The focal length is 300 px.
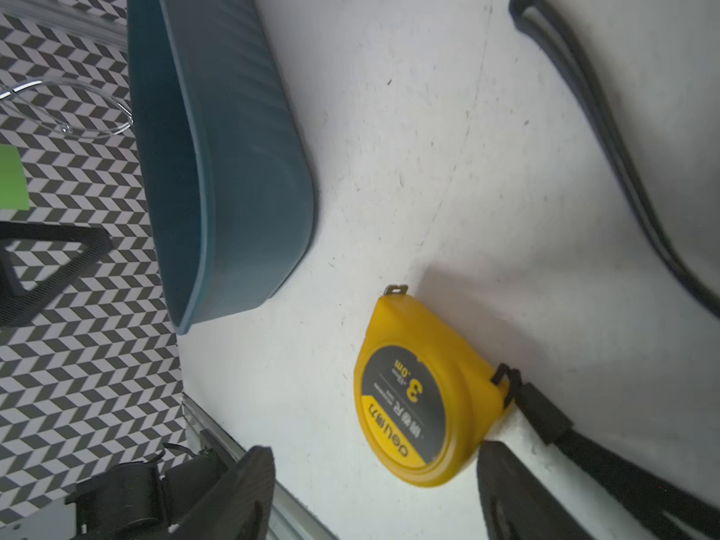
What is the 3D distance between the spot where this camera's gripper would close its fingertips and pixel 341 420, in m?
0.09

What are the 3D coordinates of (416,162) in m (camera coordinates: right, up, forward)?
(0.023, 0.041, 0.125)

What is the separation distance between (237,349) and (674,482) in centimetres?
30.6

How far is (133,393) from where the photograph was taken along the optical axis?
22.66 inches

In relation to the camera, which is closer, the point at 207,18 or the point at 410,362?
the point at 410,362

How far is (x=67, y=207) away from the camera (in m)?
0.53

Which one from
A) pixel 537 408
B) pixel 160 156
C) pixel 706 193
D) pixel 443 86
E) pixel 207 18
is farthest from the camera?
pixel 160 156

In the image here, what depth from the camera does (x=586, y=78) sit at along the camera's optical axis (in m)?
0.08

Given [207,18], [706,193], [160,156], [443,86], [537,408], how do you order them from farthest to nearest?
1. [160,156]
2. [207,18]
3. [443,86]
4. [537,408]
5. [706,193]

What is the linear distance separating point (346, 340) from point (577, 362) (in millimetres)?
106

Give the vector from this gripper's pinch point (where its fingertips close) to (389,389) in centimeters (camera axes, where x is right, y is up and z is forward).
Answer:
(1.3, 1.6, 0.7)

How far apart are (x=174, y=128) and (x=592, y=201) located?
32.0 cm

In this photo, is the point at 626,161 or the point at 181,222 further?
the point at 181,222

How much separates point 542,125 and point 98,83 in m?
0.80

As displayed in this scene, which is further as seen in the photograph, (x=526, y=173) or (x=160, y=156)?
(x=160, y=156)

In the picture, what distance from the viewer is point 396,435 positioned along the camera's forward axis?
0.326 ft

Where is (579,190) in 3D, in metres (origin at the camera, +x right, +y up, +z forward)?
(0.059, 0.020, 0.084)

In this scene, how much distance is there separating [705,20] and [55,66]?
838mm

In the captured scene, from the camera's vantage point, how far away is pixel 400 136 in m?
0.13

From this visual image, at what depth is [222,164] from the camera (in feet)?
0.43

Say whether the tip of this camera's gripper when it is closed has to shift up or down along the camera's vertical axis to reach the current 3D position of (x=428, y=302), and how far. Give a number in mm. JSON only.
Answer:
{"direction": "up", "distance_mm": 41}

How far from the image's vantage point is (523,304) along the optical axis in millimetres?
97

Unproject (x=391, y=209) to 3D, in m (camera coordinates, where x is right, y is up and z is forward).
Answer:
(0.014, 0.025, 0.137)

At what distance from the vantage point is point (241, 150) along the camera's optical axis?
0.14m

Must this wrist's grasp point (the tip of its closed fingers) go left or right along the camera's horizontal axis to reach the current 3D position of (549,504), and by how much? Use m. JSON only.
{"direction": "right", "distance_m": 0.043}

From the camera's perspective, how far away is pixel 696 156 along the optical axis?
0.222ft

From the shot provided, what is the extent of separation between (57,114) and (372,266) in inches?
28.42
